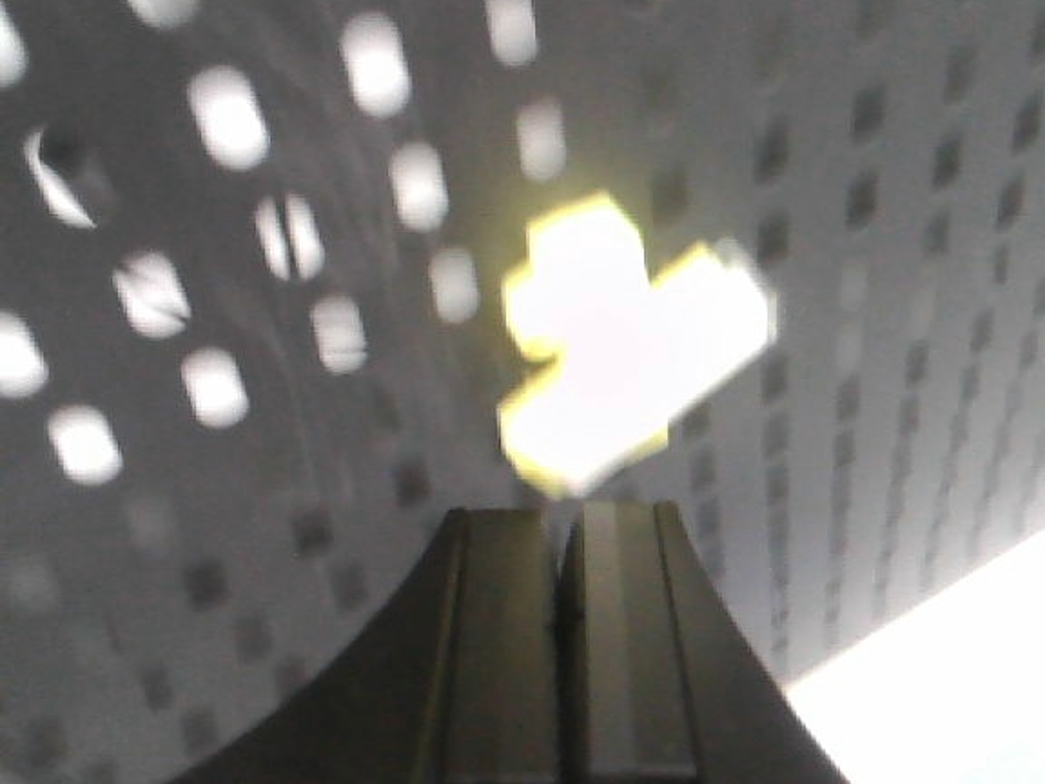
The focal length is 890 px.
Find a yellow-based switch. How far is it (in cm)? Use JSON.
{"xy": [617, 336], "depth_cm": 14.9}
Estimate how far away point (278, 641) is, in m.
0.154
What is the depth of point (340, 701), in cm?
7.4
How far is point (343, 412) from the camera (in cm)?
13.4
